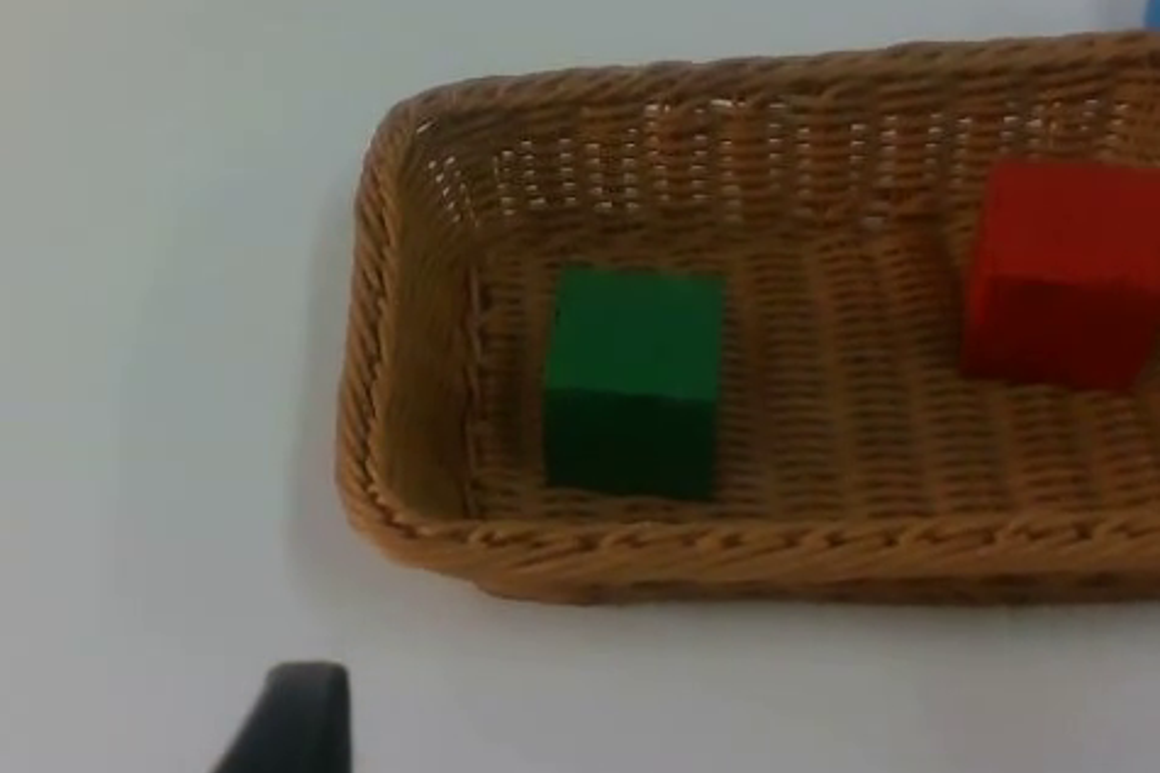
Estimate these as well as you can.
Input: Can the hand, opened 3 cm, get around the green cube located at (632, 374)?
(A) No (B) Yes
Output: (A) No
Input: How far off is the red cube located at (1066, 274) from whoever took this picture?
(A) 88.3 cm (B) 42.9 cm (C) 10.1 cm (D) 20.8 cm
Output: (B) 42.9 cm
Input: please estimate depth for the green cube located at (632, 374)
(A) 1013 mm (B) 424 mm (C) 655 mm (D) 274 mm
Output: (B) 424 mm
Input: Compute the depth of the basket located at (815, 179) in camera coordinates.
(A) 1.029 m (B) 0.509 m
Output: (B) 0.509 m
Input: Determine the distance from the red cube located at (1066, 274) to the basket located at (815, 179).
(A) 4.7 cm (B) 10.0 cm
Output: (B) 10.0 cm
